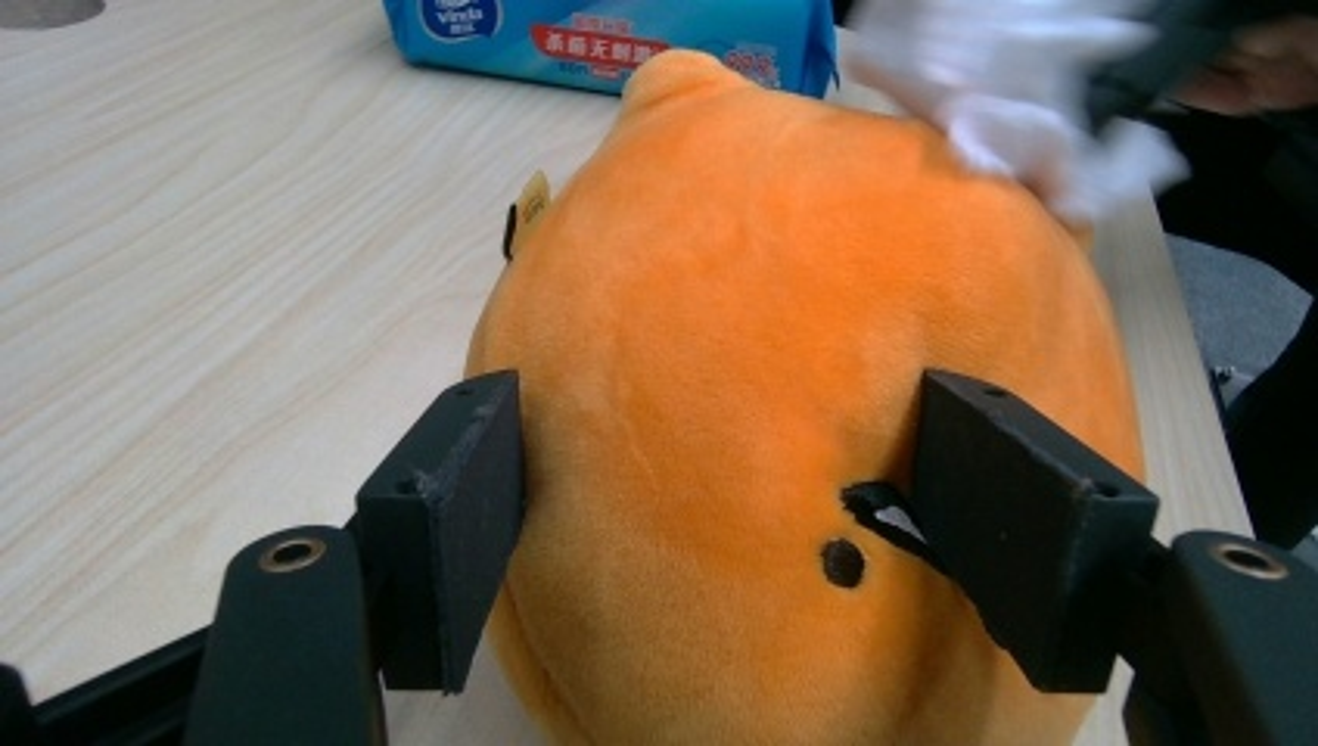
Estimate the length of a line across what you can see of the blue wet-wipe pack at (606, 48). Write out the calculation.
Actual size: about 19.8 cm
Edge pixels: (399, 48), (834, 48)
Apparent size = 834 - 399 = 435 px
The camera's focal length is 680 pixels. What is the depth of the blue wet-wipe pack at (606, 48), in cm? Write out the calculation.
Distance = focal length * actual size / apparent size = 680 * 19.8 / 435 = 31.0 cm
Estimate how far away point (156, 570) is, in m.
0.148
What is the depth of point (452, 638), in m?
0.066
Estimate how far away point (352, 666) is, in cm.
5.0
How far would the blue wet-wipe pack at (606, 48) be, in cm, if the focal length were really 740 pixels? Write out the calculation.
Distance = focal length * actual size / apparent size = 740 * 19.8 / 435 = 33.7 cm
